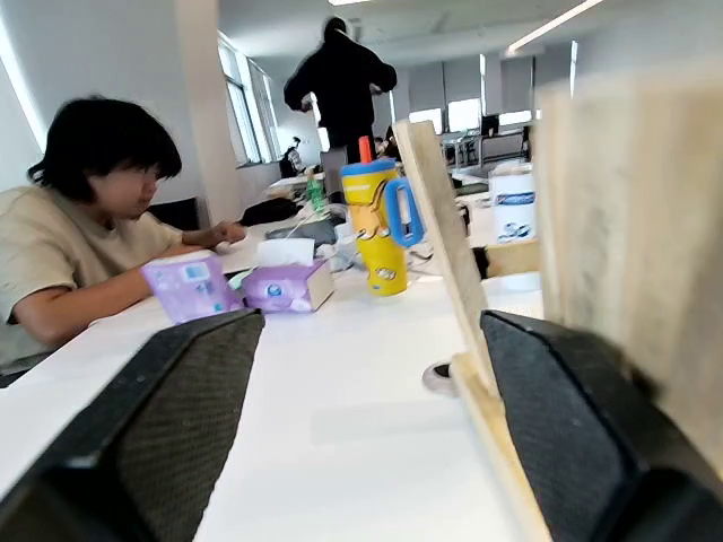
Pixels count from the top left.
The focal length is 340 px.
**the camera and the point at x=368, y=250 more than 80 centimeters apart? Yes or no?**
no

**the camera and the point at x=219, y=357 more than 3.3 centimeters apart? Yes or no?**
yes

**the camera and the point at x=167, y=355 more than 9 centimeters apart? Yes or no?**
no

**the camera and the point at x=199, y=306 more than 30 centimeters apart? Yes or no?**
yes

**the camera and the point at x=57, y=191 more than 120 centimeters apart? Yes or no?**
no

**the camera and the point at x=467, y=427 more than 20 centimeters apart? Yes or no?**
yes

